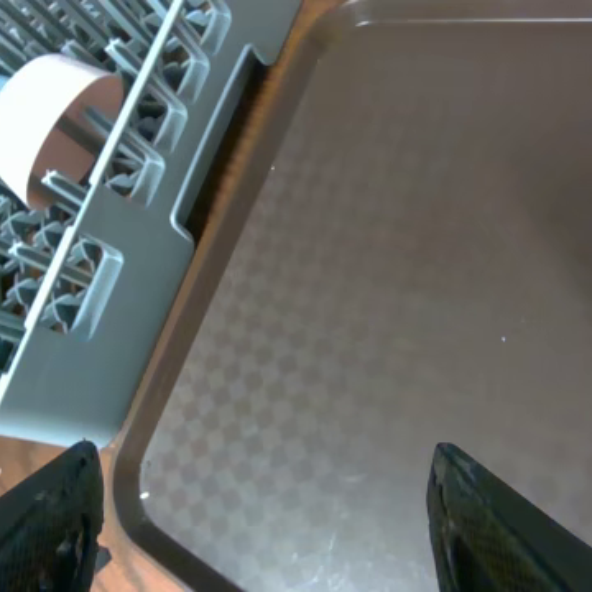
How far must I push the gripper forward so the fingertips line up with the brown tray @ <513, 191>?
Roughly 22.3 cm ahead of the tips.
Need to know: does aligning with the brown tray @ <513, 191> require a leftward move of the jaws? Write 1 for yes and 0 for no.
0
